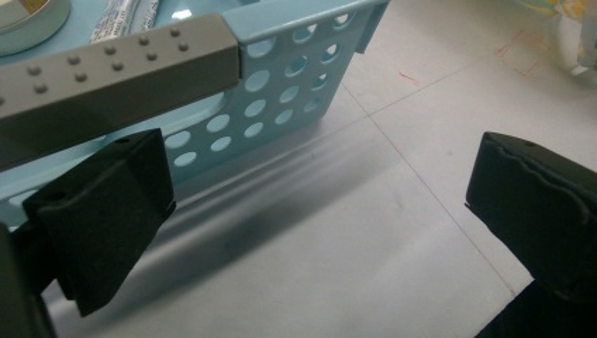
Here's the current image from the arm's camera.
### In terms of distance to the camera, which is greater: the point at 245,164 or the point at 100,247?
The point at 245,164

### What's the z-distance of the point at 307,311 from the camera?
0.120 m

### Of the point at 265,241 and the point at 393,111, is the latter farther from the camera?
Yes

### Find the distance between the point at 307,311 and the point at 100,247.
0.084 m

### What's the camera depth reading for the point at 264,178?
0.143 m

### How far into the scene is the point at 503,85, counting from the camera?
0.195 m

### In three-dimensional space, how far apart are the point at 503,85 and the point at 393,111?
0.085 m

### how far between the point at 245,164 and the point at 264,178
0.011 m

